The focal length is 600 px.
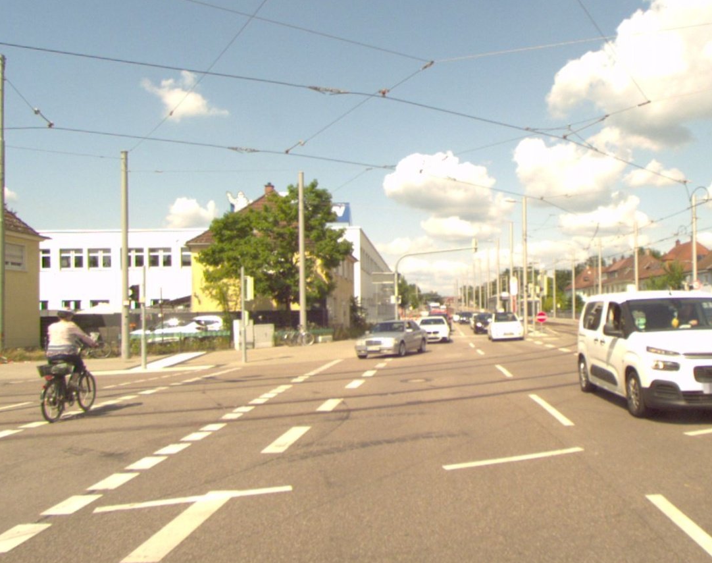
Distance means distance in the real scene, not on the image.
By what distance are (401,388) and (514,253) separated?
37755 mm

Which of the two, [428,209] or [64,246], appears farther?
[64,246]

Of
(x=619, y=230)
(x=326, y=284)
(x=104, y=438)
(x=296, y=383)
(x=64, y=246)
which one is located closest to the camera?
(x=104, y=438)

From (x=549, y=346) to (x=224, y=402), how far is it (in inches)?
687

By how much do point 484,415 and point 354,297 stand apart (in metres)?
39.8

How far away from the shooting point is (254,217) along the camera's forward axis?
33.5 meters

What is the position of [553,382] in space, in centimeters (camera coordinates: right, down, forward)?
(458, 231, 1305)

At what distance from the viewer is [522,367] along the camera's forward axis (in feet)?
55.2

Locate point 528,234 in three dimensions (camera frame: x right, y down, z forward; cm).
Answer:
(1135, -304, 3775)

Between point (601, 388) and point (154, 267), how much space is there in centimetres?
5950

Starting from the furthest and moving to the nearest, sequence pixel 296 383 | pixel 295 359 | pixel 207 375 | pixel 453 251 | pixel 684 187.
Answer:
pixel 453 251, pixel 295 359, pixel 207 375, pixel 684 187, pixel 296 383

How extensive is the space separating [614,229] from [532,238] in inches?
292

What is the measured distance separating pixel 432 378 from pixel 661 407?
7.49 m

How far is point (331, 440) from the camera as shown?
7960 mm

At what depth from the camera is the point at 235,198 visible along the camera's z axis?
62.4 meters

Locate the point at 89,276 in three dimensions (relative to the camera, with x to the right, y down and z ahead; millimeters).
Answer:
(-25697, -257, 64097)

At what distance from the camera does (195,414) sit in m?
10.8

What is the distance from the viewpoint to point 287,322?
34946 mm

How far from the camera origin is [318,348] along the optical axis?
97.9 feet

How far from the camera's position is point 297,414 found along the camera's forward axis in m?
10.3

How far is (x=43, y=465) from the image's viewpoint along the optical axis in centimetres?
755

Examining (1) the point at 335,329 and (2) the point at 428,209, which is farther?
(1) the point at 335,329

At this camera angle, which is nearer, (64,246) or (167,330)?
(167,330)
